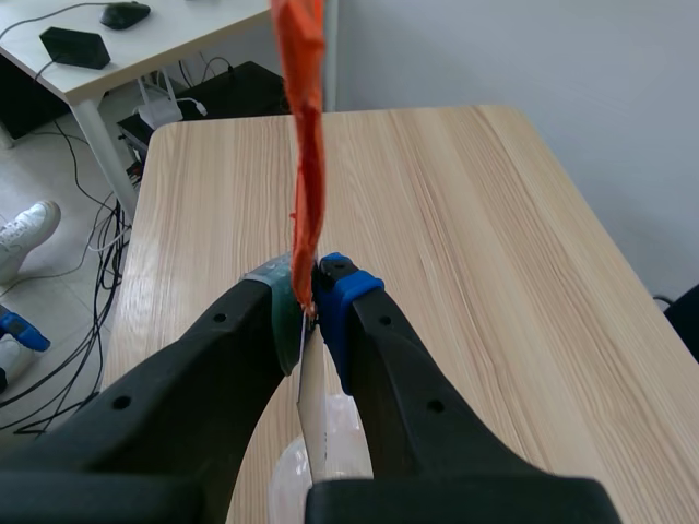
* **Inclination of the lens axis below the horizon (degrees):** 53
